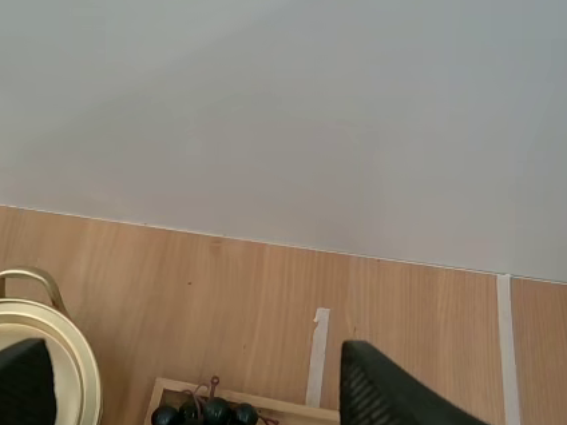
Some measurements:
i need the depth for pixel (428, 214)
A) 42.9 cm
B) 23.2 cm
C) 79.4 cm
A
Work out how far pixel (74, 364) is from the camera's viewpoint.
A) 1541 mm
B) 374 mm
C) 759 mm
B
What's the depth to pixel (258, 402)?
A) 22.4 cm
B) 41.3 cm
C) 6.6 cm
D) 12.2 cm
B
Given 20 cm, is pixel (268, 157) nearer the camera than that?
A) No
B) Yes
A
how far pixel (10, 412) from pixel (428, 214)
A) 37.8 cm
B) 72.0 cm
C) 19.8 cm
A
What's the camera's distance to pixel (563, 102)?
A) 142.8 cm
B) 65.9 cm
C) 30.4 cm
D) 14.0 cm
C
